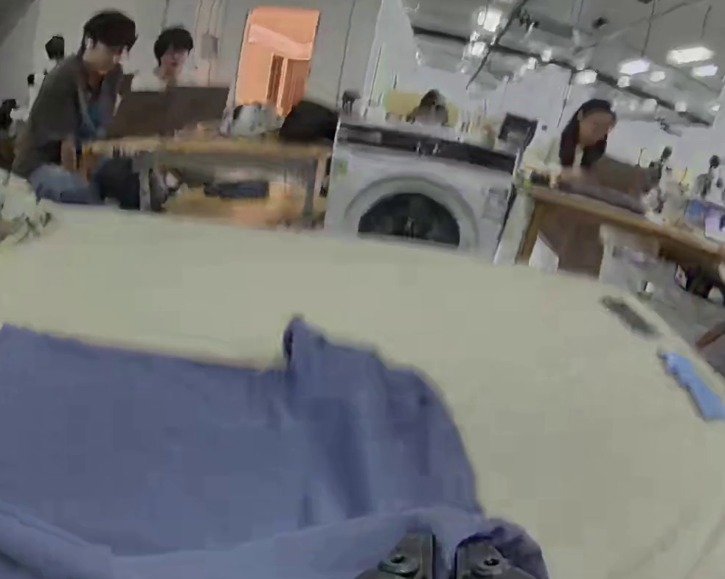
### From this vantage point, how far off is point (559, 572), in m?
0.252 m

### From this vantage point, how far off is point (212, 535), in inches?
10.7 in

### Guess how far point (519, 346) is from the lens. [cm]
59.1 cm

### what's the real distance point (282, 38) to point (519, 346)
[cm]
655.1 cm

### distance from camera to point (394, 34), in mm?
6295 mm

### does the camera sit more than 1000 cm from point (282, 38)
No

